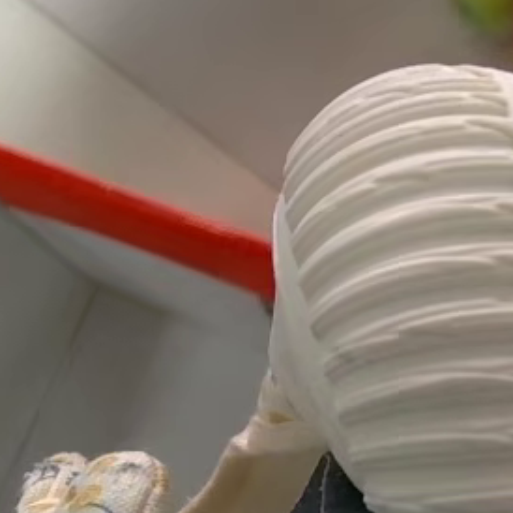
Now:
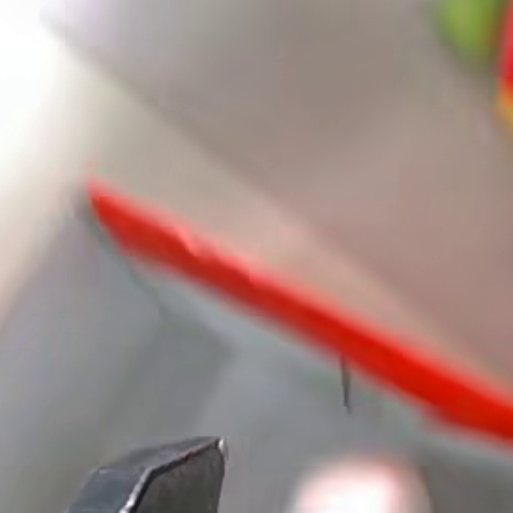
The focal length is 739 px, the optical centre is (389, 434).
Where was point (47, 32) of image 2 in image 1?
[46, 17]
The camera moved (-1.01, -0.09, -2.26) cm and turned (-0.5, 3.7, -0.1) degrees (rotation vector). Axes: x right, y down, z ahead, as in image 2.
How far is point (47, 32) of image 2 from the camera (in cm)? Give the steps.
In image 1: (46, 17)
Lens distortion: too large to triangulate
Depth by eye ≈ 26.5 cm
